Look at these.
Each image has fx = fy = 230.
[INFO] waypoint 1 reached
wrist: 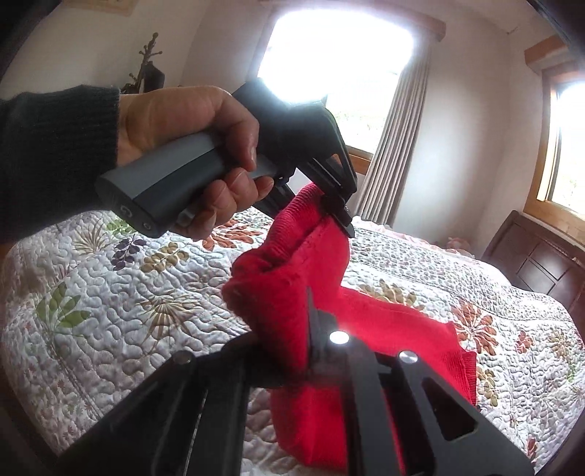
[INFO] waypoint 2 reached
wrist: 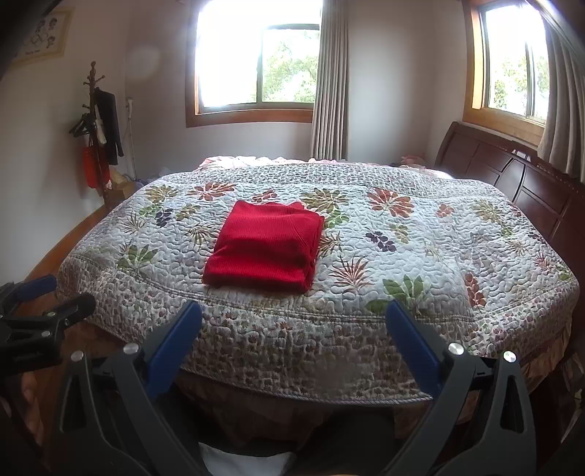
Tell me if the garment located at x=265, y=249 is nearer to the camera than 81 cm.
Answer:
Yep.
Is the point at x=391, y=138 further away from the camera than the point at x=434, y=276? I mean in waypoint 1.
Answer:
Yep.
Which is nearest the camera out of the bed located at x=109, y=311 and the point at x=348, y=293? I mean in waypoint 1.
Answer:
The bed located at x=109, y=311 is closer.
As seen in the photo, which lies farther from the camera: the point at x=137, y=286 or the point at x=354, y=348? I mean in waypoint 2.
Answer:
The more distant is the point at x=137, y=286.
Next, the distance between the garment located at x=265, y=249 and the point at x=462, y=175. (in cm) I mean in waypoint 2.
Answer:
That's roughly 167.7 cm.
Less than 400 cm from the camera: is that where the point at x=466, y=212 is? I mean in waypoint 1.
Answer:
Yep.
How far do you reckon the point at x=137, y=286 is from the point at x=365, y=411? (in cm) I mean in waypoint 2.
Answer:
54.3 cm or so.
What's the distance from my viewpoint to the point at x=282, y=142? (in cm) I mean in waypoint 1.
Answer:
15.3 cm from the camera.
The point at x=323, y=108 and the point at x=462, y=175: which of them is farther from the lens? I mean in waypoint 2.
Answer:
The point at x=323, y=108 lies farther out.
